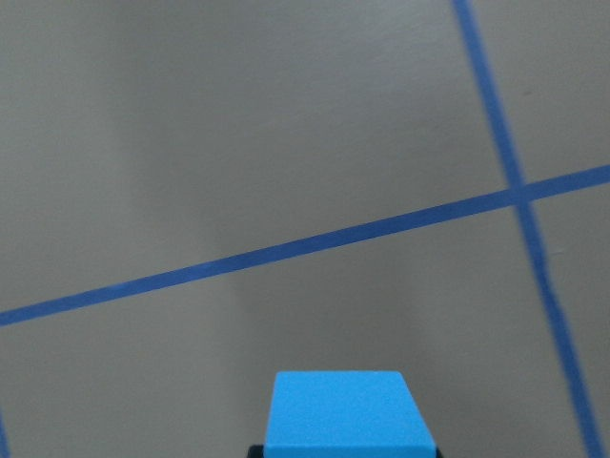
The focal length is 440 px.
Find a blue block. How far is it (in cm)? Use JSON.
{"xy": [327, 414], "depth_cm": 13.3}
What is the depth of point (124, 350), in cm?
30.4
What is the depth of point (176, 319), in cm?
29.8
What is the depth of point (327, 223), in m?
0.279
